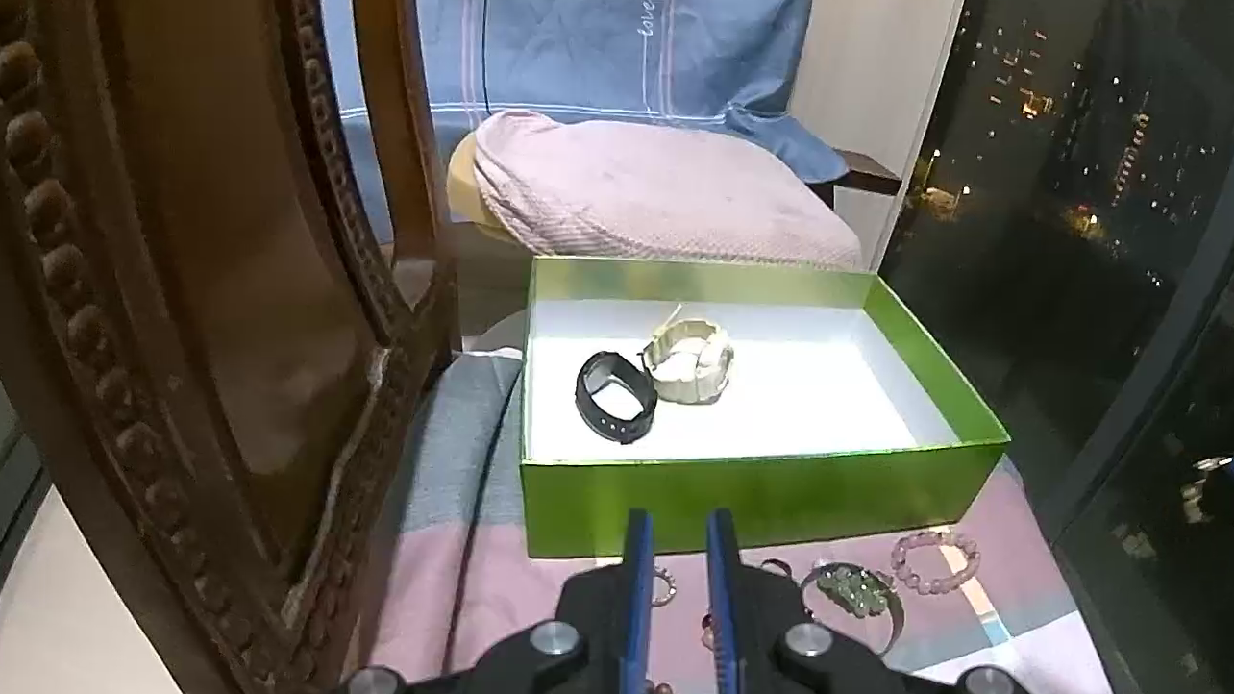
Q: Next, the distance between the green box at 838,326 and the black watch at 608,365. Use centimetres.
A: 20.3 cm
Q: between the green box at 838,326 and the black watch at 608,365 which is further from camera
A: The green box
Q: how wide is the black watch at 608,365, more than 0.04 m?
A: Yep
